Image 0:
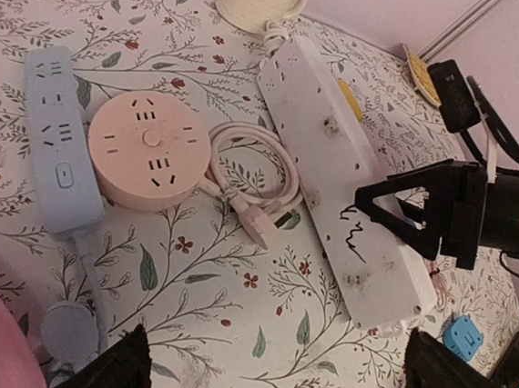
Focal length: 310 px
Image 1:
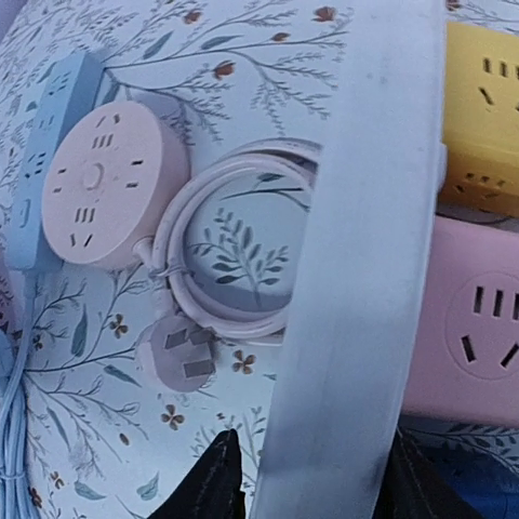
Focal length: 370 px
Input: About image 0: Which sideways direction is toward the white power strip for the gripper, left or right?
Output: right
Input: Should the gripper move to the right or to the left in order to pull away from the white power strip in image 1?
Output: left
